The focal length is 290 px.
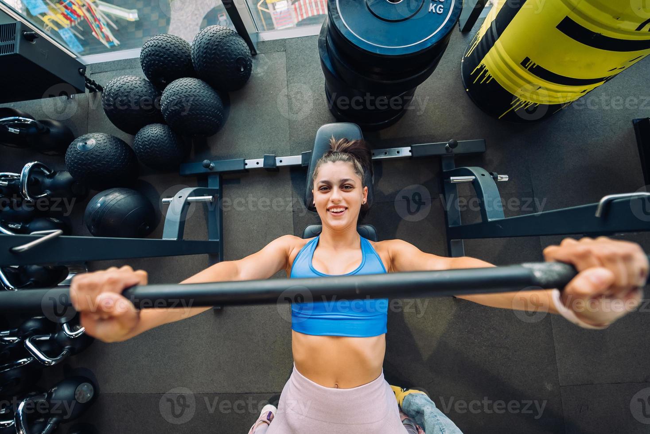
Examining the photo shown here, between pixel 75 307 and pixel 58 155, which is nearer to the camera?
pixel 75 307

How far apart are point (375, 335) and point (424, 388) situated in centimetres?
79

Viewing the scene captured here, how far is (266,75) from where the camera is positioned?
2059 mm

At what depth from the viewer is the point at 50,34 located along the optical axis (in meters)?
2.14

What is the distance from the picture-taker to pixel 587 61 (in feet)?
4.01

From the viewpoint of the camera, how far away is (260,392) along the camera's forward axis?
179cm

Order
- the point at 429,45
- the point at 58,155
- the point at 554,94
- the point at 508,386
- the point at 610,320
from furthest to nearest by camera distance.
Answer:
the point at 58,155, the point at 508,386, the point at 554,94, the point at 429,45, the point at 610,320

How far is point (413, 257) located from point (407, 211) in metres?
0.63

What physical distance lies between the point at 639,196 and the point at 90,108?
298 cm

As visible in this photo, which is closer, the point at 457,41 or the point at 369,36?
the point at 369,36

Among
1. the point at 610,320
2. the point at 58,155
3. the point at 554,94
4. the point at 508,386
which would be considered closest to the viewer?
the point at 610,320

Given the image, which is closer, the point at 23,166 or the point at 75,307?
the point at 75,307

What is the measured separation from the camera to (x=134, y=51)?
2.20 m

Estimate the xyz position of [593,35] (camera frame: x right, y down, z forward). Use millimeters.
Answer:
(1039, -703, 1120)

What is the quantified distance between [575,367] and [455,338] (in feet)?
2.29

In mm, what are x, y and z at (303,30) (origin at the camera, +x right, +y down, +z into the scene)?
(-153, -1342, 2076)

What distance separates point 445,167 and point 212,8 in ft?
6.72

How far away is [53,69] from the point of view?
5.91 ft

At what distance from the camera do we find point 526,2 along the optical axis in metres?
1.25

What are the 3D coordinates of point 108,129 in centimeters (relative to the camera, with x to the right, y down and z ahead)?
(-160, -65, 213)

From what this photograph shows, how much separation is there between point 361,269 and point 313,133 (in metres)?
1.09

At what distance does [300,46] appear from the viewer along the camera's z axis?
206 cm

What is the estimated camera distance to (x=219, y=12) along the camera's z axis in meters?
2.12
